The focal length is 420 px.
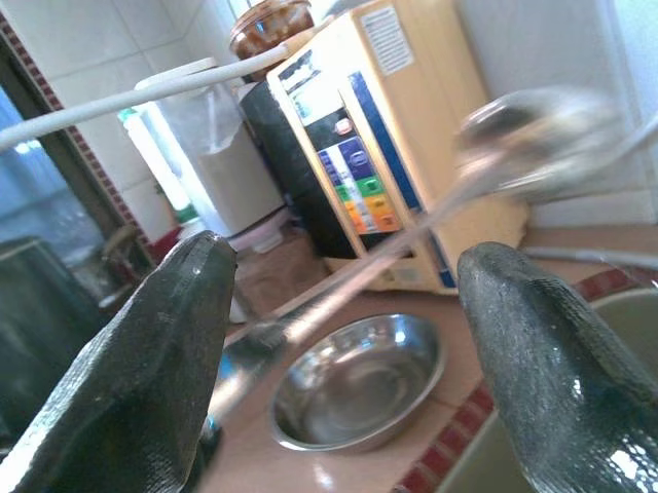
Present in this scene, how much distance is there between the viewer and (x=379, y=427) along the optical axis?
0.948 ft

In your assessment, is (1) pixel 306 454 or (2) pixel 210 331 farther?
(1) pixel 306 454

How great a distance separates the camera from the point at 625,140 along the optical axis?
0.36m

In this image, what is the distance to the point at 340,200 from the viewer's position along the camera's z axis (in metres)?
0.44

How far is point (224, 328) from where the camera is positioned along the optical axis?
9.0 cm

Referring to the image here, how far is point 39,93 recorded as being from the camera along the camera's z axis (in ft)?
2.65

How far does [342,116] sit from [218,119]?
0.22m

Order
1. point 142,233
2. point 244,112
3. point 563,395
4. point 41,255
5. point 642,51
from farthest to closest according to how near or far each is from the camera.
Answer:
1. point 142,233
2. point 244,112
3. point 41,255
4. point 642,51
5. point 563,395

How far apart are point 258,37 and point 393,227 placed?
288mm

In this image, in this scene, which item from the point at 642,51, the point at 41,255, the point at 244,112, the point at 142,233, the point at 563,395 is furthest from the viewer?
the point at 142,233

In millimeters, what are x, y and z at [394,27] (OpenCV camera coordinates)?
(57, -181, 341)

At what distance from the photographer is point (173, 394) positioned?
0.06 m

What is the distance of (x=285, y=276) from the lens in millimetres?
511

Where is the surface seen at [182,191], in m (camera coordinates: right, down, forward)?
(-0.215, -0.075, 0.609)

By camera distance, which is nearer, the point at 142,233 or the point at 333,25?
the point at 333,25

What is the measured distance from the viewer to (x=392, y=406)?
0.34 m

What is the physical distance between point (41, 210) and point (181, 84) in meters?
0.72

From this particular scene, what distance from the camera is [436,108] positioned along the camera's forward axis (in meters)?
0.36

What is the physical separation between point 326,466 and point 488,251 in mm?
282

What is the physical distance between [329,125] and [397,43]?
0.10 meters

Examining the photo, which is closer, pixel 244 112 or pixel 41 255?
pixel 41 255

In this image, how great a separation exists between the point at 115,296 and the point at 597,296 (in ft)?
2.12

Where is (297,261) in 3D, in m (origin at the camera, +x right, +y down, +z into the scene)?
(-0.037, 0.025, 0.519)
